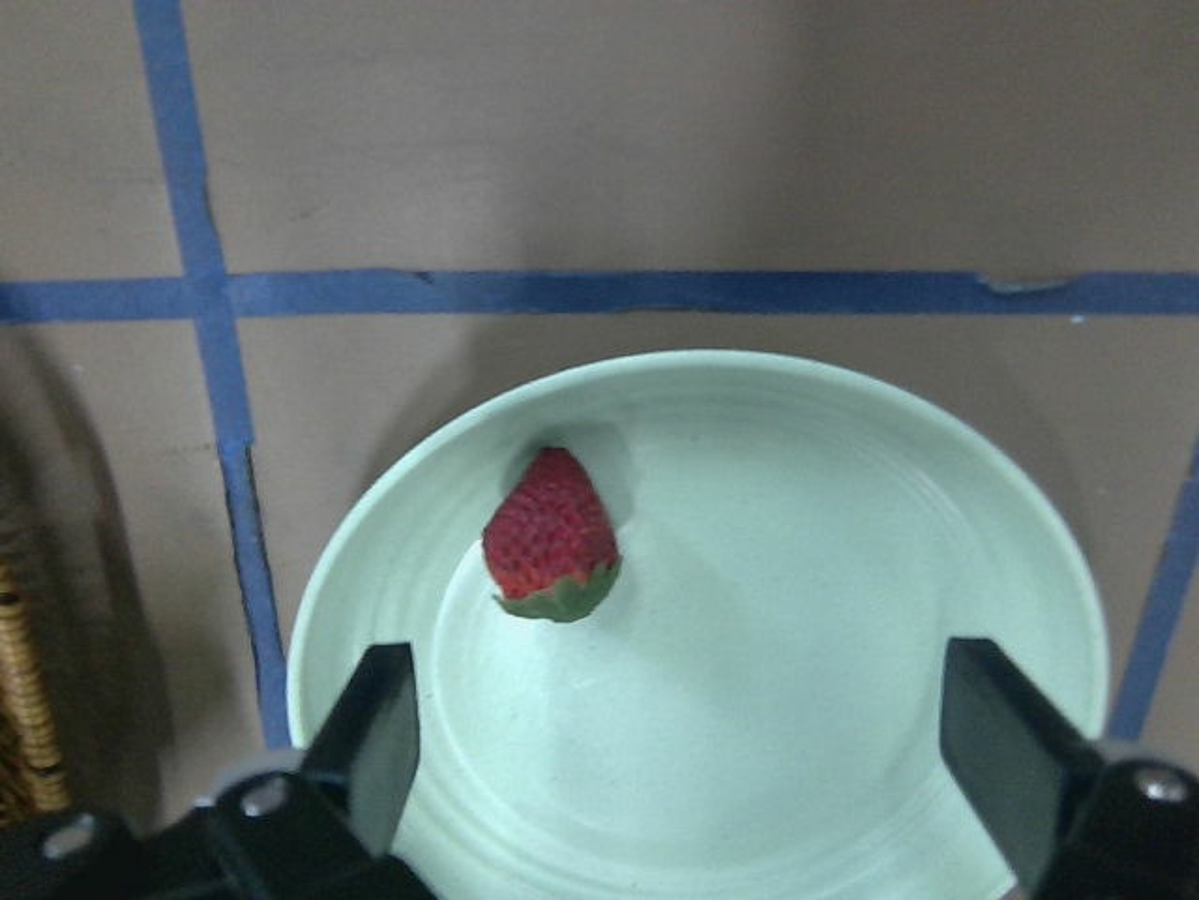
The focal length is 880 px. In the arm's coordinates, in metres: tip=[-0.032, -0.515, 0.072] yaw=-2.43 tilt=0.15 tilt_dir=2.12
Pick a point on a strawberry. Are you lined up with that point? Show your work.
Strawberry: at (551, 554)
Spot straight below the gripper: (672, 524)
Offset right in the picture ≈ -0.027 m
Offset up in the picture ≈ 0.004 m
Picture right, in the arm's axes = (cos(yaw), sin(yaw)) = (cos(-2.43), sin(-2.43)) = (-0.757, -0.653)
Picture up, in the arm's axes = (-sin(yaw), cos(yaw)) = (0.653, -0.757)
Move = offset right × picture right + offset up × picture up = -0.027 × (-0.757, -0.653) + 0.004 × (0.653, -0.757) = (0.023, 0.015) m
New position = tip + move = (-0.032, -0.515) + (0.023, 0.015) = (-0.009, -0.500) m
Distance to move = √(0.023² + 0.015²) = 0.027 m
Lined up (within 0.02 m)? 0.027 ≥ 0.02, so no
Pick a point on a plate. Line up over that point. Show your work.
Plate: at (722, 735)
Spot straight below the gripper: (672, 524)
Offset right in the picture ≈ 0.014 m
Offset up in the picture ≈ -0.065 m
Picture right, in the arm's axes = (cos(yaw), sin(yaw)) = (cos(-2.43), sin(-2.43)) = (-0.757, -0.653)
Picture up, in the arm's axes = (-sin(yaw), cos(yaw)) = (0.653, -0.757)
Move = offset right × picture right + offset up × picture up = 0.014 × (-0.757, -0.653) + (-0.065) × (0.653, -0.757) = (-0.053, 0.040) m
New position = tip + move = (-0.032, -0.515) + (-0.053, 0.040) = (-0.085, -0.475) m
Distance to move = √((-0.053)² + 0.040²) = 0.066 m
Lined up before the move (within 0.02 m)? 0.066 ≥ 0.02, so no
